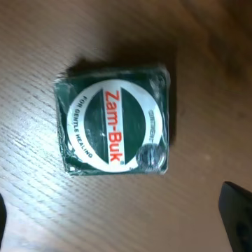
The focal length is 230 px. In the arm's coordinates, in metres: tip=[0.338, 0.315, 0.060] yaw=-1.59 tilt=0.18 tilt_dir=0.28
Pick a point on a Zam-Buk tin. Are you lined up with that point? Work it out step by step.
Zam-Buk tin: pixel (113, 120)
Spot straight below the gripper: (110, 167)
Gap right in the image ~ 0.001 m
Gap up in the image ~ 0.029 m
Image right, in the arm's axes = (cos(yaw), sin(yaw)) = (cos(-1.59), sin(-1.59)) = (-0.019, -1.000)
Image up, in the arm's axes = (-sin(yaw), cos(yaw)) = (1.000, -0.019)
Move = gap right * image right + gap up * image up = 0.001 * (-0.019, -1.000) + 0.029 * (1.000, -0.019) = (0.029, -0.002) m
Target = tip + move = (0.338, 0.315) + (0.029, -0.002) = (0.367, 0.313) m
Length of the move = sqrt(0.029**2 + (-0.002)**2) = 0.029 m
Lined up (within 0.02 m)? 0.029 >= 0.02, so no
